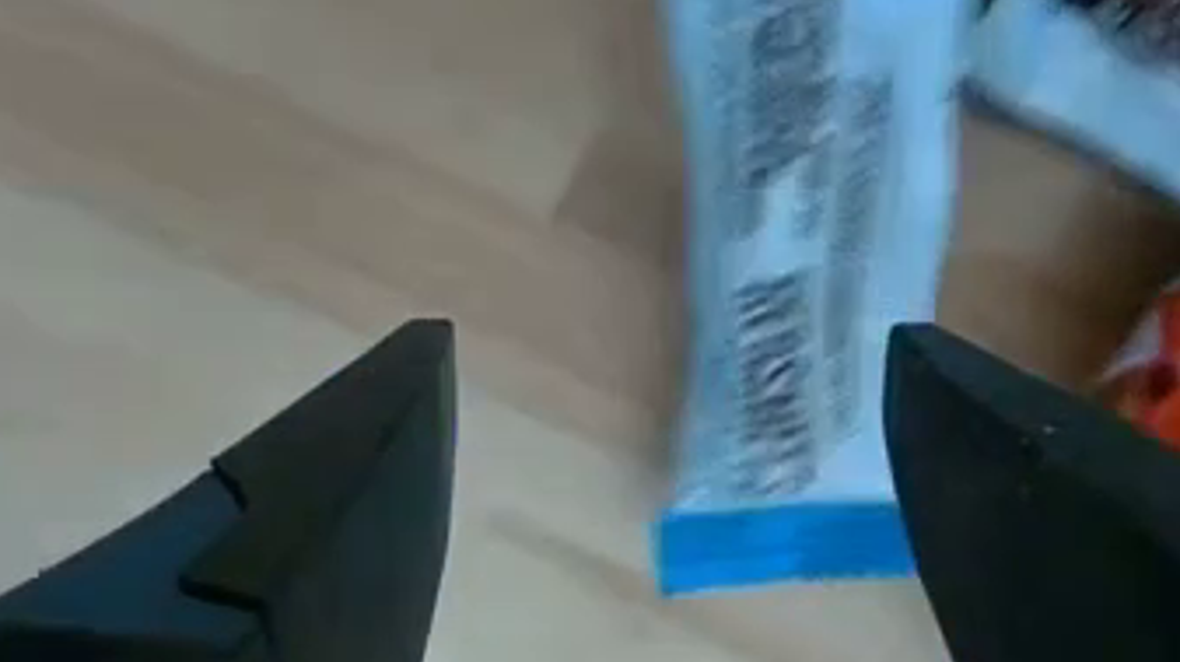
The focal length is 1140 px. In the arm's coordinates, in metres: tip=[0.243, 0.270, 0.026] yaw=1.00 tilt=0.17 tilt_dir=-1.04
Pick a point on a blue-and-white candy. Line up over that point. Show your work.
Blue-and-white candy: at (793, 288)
Going straight down, the gripper lands at: (705, 279)
Error right in the picture: about 0.009 m
Error up in the picture: about 0.000 m
Picture right, in the arm's axes = (cos(yaw), sin(yaw)) = (cos(1.00), sin(1.00)) = (0.540, 0.841)
Picture up, in the arm's axes = (-sin(yaw), cos(yaw)) = (-0.841, 0.540)
Move = error right * picture right + error up * picture up = 0.009 * (0.540, 0.841) + 0.000 * (-0.841, 0.540) = (0.005, 0.008) m
Goal = tip + move = (0.243, 0.270) + (0.005, 0.008) = (0.248, 0.278) m
Length of the move = sqrt(0.005^2 + 0.008^2) = 0.009 m
Lined up already (within 0.02 m)? 0.009 < 0.02, so yes
